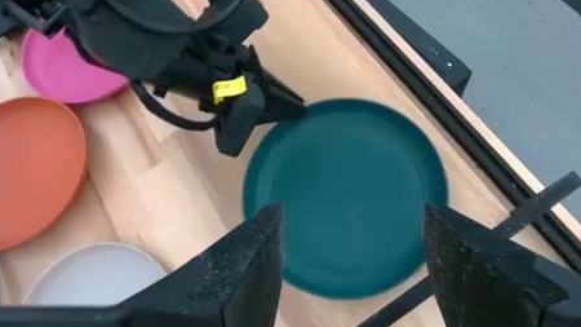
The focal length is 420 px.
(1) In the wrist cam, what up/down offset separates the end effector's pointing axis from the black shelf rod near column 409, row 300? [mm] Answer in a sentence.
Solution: In the wrist camera image, the vertical offset of the black shelf rod near column 409, row 300 from the gripper's pointing line is 133mm down.
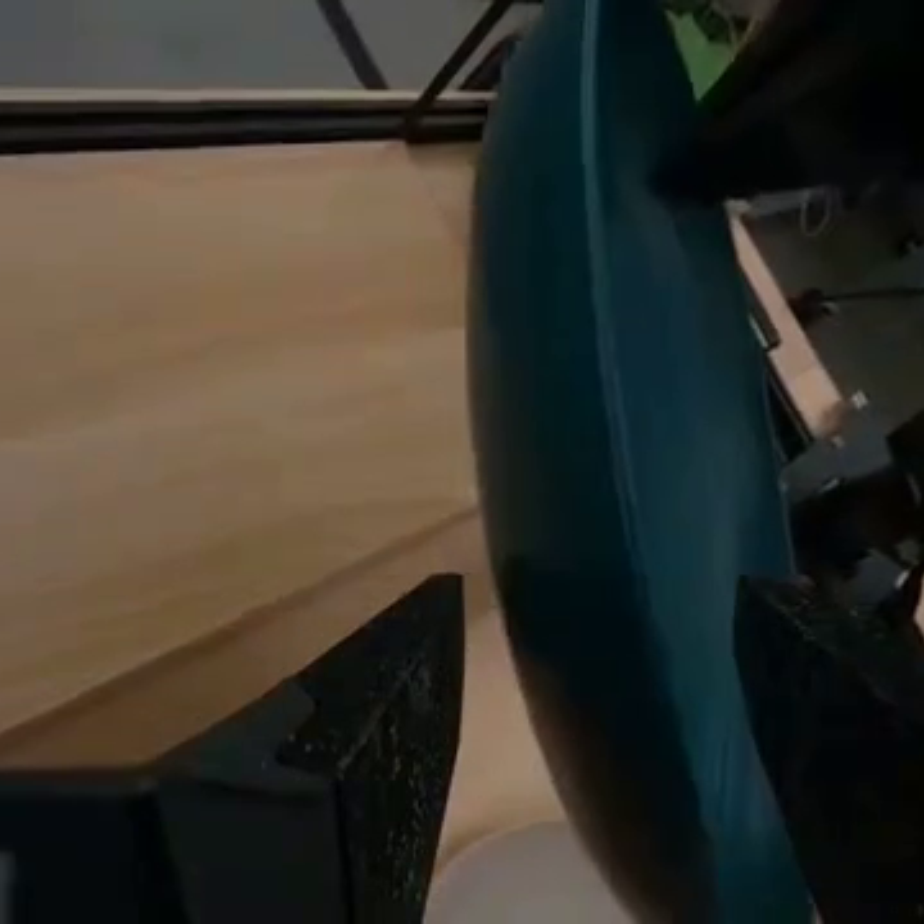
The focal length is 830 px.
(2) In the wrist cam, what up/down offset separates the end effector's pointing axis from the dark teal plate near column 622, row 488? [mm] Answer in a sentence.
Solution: In the wrist camera image, the vertical offset of the dark teal plate near column 622, row 488 from the gripper's pointing line is 17mm up.
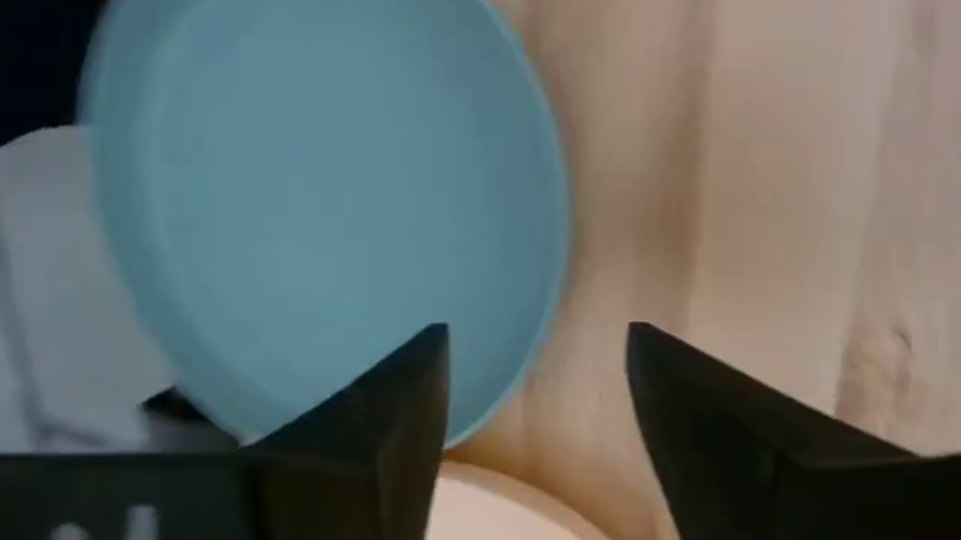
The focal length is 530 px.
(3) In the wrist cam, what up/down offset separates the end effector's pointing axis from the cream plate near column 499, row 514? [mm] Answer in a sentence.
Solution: In the wrist camera image, the vertical offset of the cream plate near column 499, row 514 from the gripper's pointing line is 86mm down.
